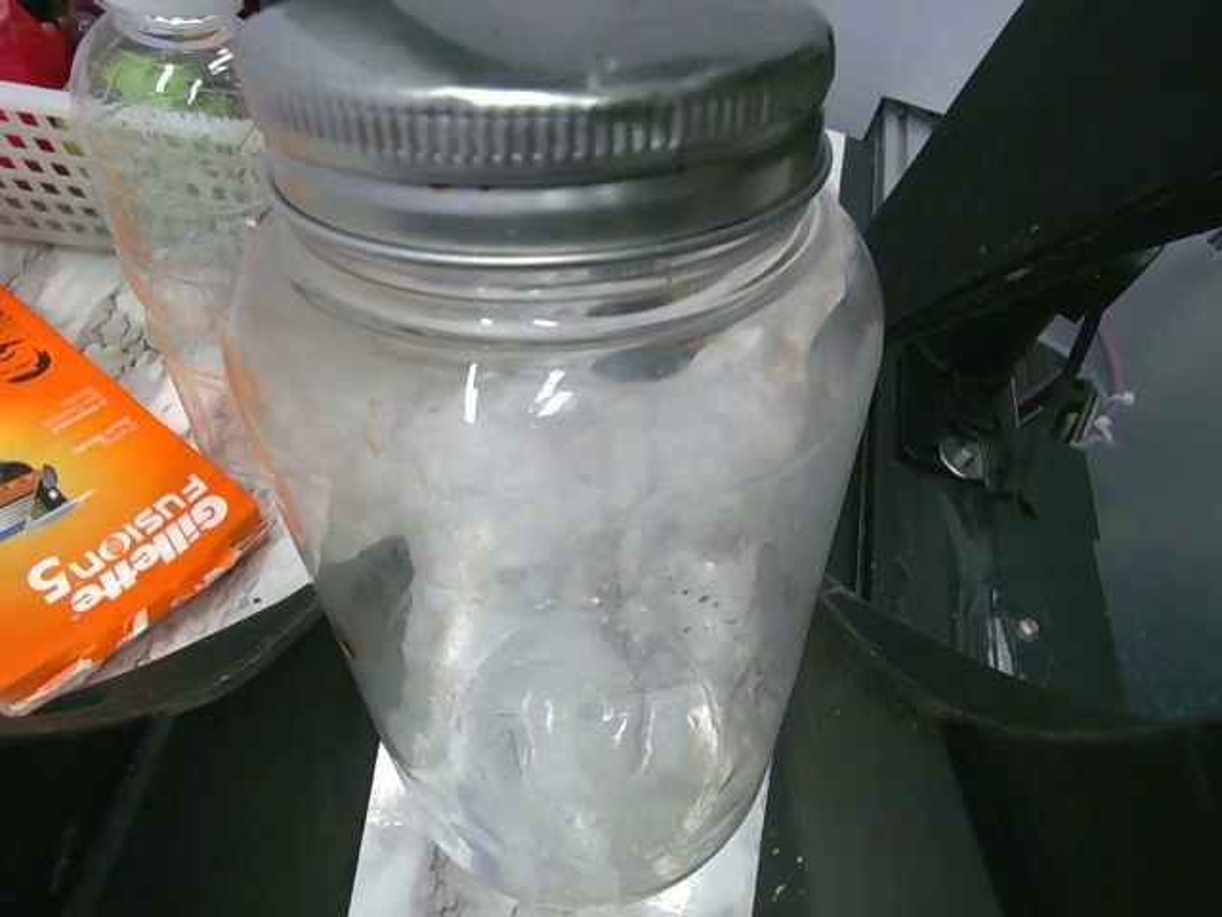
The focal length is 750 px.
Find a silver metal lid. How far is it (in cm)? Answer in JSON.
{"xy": [489, 128], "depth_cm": 5.0}
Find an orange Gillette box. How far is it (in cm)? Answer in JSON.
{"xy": [121, 520], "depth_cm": 27.3}
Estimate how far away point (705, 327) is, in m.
0.064
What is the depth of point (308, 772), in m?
0.100
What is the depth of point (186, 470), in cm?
28.8
